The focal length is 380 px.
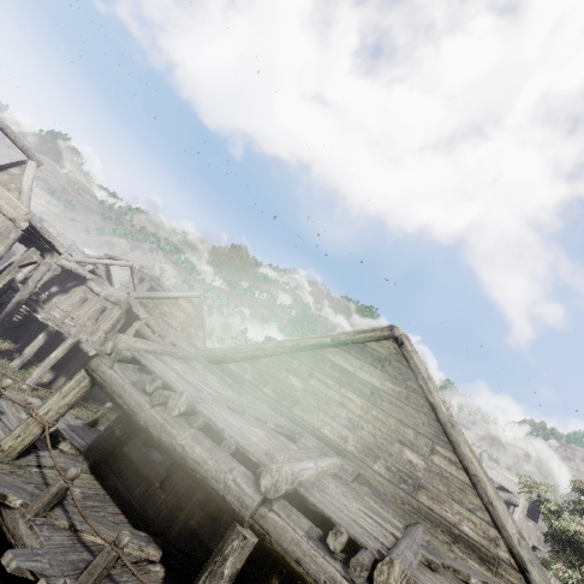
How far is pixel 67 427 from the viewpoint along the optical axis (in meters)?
10.6

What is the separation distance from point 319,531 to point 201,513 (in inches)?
125

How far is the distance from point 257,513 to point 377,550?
1683mm

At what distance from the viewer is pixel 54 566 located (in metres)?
5.88

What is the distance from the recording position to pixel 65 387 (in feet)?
25.9

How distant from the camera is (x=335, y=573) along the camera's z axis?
5.09 metres

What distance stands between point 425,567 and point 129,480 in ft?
20.3

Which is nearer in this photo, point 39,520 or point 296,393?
point 39,520

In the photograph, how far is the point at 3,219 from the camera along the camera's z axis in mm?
17302

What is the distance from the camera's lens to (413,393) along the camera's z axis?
26.5ft

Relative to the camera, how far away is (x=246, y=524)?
5.65m

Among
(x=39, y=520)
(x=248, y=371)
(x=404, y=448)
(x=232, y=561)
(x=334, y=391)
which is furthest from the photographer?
(x=248, y=371)

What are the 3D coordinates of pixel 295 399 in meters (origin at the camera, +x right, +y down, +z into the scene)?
(0.11, 2.43, 8.99)

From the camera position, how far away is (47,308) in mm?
21834

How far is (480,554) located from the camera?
21.4ft

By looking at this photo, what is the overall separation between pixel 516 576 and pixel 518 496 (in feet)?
66.0

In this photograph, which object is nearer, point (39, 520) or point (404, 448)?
point (39, 520)

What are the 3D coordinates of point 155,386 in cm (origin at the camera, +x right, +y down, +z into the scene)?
(-246, 172, 744)

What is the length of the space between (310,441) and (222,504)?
8.52 ft

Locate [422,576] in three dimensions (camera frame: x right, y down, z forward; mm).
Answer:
(1732, 3701, 5257)

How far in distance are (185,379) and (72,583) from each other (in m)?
3.35

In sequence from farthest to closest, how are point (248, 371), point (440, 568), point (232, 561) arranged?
point (248, 371), point (440, 568), point (232, 561)

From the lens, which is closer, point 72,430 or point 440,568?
point 440,568
